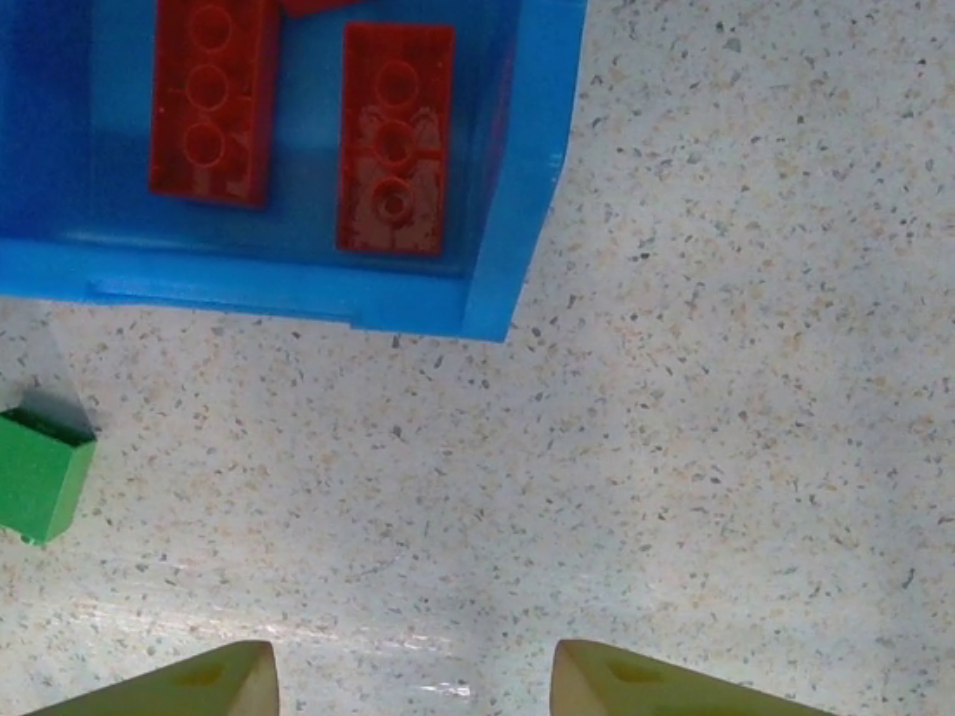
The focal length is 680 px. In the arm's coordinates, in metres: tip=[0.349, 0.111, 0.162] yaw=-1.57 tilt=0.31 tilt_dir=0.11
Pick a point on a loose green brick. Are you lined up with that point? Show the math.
Loose green brick: pixel (30, 474)
Going straight down, the gripper lands at: (425, 457)
Error right in the picture ≈ -0.137 m
Error up in the picture ≈ -0.004 m
Picture right, in the arm's axes = (cos(yaw), sin(yaw)) = (cos(-1.57), sin(-1.57)) = (0.001, -1.000)
Picture up, in the arm's axes = (-sin(yaw), cos(yaw)) = (1.000, 0.001)
Move = error right × picture right + error up × picture up = -0.137 × (0.001, -1.000) + (-0.004) × (1.000, 0.001) = (-0.004, 0.137) m
Goal = tip + move = (0.349, 0.111) + (-0.004, 0.137) = (0.345, 0.248) m
Distance to move = √((-0.004)² + 0.137²) = 0.137 m
Lined up (within 0.02 m)? 0.137 ≥ 0.02, so no
